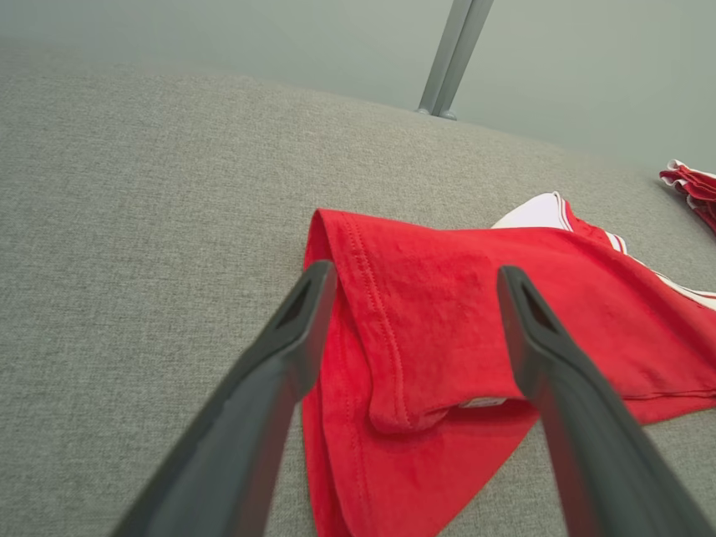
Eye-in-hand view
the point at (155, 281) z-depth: 218 mm.
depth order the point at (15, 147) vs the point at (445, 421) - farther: The point at (15, 147).
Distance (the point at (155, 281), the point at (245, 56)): 578 mm.
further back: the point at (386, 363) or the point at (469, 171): The point at (469, 171).
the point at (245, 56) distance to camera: 669 mm.
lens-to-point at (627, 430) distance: 59 mm.
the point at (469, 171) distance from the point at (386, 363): 225 mm.
